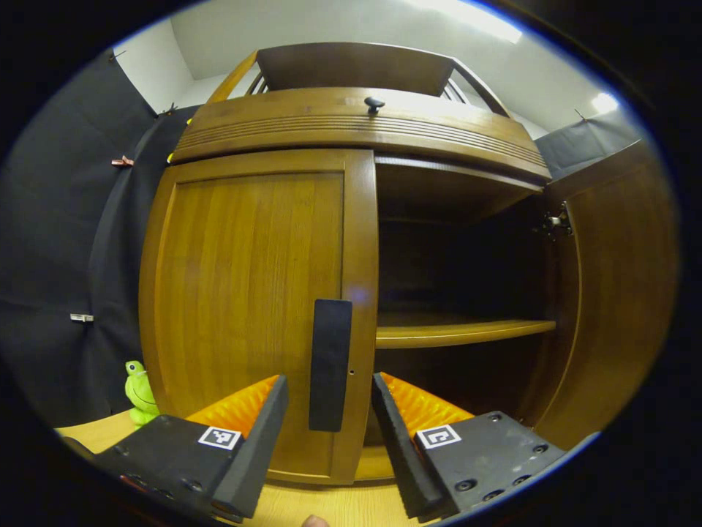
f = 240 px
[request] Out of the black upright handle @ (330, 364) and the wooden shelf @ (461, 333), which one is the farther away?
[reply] wooden shelf
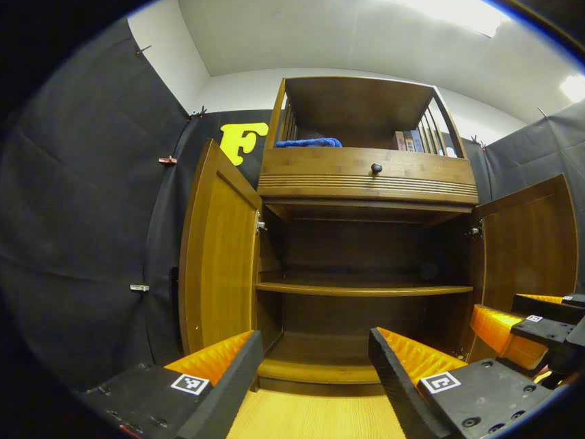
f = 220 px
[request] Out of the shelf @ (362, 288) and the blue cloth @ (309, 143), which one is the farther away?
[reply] blue cloth
